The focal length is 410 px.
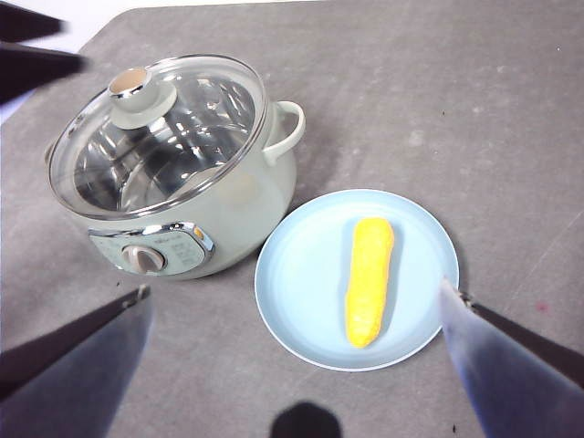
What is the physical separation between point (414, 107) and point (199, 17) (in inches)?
21.43

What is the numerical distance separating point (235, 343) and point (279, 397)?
7.1 centimetres

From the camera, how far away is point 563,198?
0.42 metres

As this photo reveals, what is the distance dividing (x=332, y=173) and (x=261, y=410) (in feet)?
0.93

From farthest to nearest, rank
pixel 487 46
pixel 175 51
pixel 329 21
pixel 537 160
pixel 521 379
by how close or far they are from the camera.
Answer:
1. pixel 175 51
2. pixel 329 21
3. pixel 487 46
4. pixel 537 160
5. pixel 521 379

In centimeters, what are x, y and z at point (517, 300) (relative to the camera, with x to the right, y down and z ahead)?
(19.8, 7.5, 37.4)

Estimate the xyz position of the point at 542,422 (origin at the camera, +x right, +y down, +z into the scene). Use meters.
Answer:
(0.049, 0.041, 0.083)

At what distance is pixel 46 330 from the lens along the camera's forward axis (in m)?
0.48

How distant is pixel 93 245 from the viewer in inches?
21.35

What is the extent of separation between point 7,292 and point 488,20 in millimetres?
771

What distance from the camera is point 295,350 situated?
1.229 ft

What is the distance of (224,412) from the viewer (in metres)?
0.38

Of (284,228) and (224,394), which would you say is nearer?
(224,394)

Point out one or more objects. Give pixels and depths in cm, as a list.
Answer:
- steamer [183,195]: 36.1 cm
- plate [301,275]: 43.8 cm

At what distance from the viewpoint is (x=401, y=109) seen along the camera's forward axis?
555mm

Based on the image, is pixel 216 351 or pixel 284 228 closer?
pixel 216 351

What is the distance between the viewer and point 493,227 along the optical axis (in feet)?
1.39

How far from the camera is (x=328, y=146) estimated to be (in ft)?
1.80
